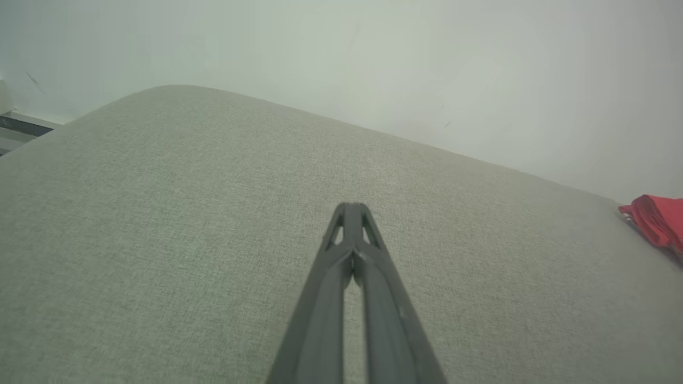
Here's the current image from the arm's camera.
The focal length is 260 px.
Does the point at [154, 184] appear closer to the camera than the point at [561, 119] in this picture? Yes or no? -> yes
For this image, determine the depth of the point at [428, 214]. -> roughly 10.9 in
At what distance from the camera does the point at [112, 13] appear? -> roughly 20.9 in
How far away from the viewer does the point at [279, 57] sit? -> roughly 22.3 in
